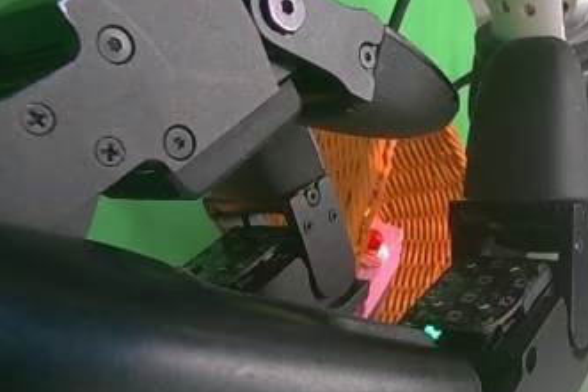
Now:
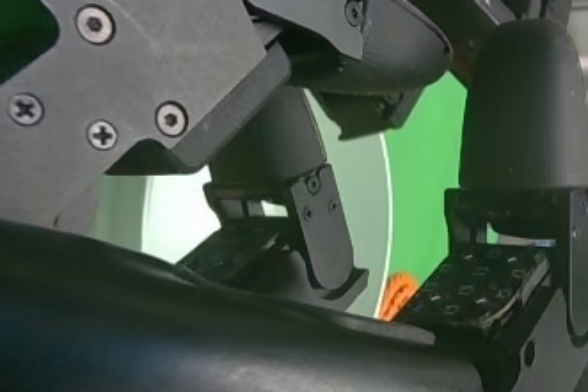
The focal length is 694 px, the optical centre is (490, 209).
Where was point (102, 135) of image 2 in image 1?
on the gripper
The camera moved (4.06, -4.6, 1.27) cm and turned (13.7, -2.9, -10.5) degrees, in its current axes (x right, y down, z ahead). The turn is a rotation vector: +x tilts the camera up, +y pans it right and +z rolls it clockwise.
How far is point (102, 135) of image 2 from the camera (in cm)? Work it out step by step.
Match in image 1: it moves with the camera, so can't triangulate
Depth ≈ 6.8 cm
